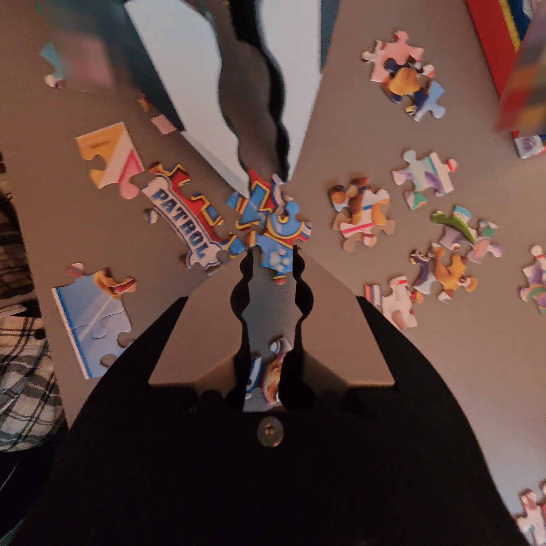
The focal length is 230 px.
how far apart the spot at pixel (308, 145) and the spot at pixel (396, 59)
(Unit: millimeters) 98 mm
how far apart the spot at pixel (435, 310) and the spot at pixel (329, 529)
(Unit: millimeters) 181 mm
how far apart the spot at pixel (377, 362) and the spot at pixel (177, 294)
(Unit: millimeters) 137 mm
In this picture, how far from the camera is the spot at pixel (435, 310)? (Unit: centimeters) 17.6 cm
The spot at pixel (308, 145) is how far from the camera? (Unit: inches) 6.8 in
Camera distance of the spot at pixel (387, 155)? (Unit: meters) 0.176 m
